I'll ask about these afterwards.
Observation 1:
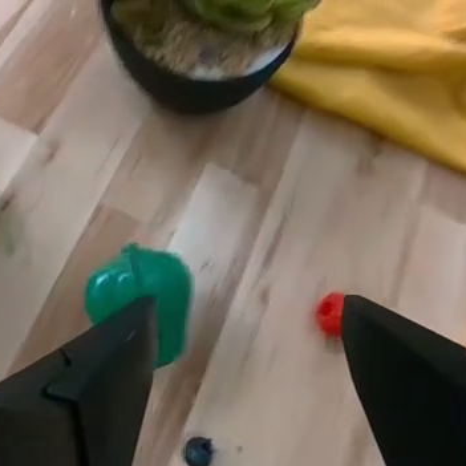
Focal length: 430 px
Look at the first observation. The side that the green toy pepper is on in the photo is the left.
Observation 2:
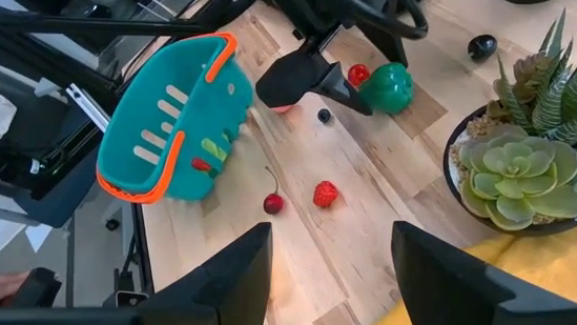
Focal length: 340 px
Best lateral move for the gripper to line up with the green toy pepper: right.
